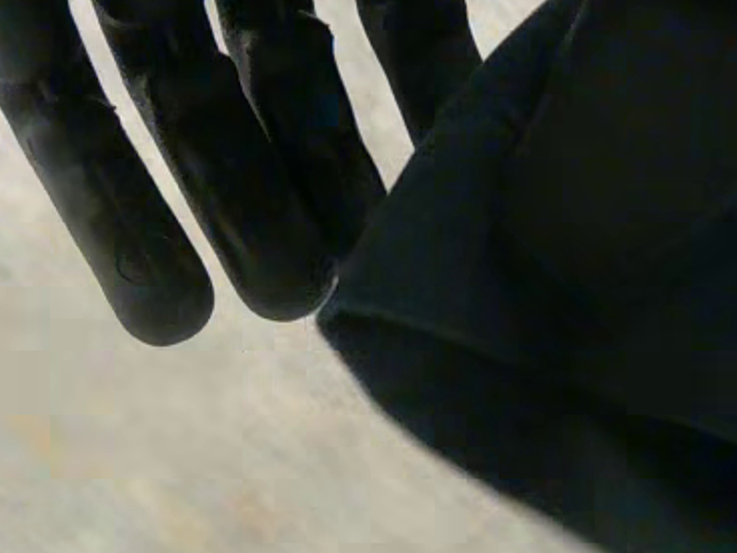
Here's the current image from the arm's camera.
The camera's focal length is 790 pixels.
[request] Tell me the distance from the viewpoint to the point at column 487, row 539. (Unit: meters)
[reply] 0.721 m.
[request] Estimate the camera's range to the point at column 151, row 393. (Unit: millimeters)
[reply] 732 mm.
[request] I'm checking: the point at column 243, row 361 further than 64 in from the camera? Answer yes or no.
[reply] No.
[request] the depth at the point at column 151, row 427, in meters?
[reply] 0.725 m.
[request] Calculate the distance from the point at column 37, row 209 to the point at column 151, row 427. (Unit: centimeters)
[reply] 24.1 cm.
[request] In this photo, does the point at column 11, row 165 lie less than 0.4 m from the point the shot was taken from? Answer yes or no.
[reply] No.
